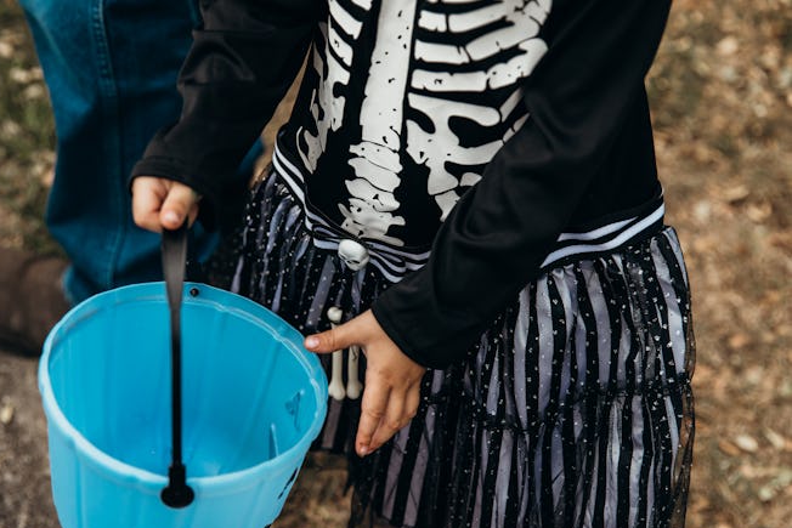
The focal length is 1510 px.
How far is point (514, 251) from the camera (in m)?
0.963
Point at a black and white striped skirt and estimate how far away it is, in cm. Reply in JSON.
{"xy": [521, 409], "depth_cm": 111.5}
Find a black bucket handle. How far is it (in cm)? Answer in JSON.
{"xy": [174, 305], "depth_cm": 96.3}
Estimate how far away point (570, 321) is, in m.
1.092
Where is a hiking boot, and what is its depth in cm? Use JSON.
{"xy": [10, 296], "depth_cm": 154.0}
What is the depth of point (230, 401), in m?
1.203
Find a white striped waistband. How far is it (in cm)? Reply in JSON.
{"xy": [414, 261], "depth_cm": 110.0}
